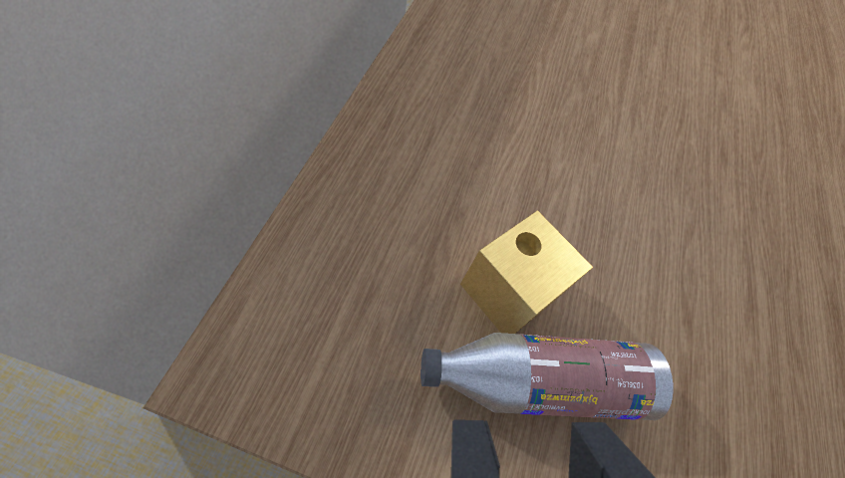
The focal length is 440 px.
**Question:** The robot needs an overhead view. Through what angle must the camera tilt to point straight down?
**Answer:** 30 deg.

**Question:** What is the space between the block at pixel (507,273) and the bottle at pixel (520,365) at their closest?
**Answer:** 0.005 meters.

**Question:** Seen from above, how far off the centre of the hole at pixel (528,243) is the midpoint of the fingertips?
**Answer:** 0.195 meters.

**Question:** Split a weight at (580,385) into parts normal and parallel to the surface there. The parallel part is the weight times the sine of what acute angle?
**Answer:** 25 deg.

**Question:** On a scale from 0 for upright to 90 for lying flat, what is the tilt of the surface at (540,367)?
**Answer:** 86 deg.

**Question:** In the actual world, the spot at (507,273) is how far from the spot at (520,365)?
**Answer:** 0.075 meters.

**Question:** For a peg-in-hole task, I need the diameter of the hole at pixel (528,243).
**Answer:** 0.024 meters.

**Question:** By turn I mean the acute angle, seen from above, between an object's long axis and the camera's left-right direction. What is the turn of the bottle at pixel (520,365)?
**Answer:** 2 deg.

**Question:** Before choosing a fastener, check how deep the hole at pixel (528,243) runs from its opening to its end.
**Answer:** 0.018 meters.

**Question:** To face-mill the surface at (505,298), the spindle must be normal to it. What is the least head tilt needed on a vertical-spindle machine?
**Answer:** 90 deg.

